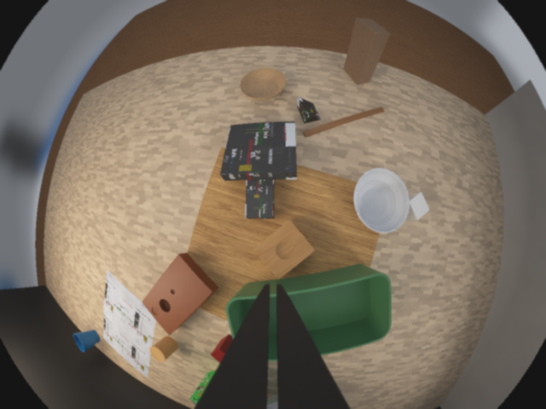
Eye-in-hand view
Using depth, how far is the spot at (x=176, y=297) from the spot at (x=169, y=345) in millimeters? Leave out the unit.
143
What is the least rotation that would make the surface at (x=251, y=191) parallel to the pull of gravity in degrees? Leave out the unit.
90
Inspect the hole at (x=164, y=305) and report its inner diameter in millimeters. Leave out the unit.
30
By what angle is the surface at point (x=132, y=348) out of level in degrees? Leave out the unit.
0
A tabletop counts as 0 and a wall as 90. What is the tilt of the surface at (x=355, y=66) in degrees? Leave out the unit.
90
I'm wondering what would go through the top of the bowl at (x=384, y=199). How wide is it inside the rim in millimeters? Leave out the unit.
109
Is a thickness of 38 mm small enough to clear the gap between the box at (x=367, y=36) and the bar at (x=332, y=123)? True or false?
True.
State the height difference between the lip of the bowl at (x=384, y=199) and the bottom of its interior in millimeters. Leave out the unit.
40
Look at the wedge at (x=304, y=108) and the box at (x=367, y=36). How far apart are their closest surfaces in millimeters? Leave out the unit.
134
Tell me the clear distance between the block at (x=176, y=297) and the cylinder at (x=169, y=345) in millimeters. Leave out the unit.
36
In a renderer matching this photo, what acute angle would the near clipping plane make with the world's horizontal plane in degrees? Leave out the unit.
10
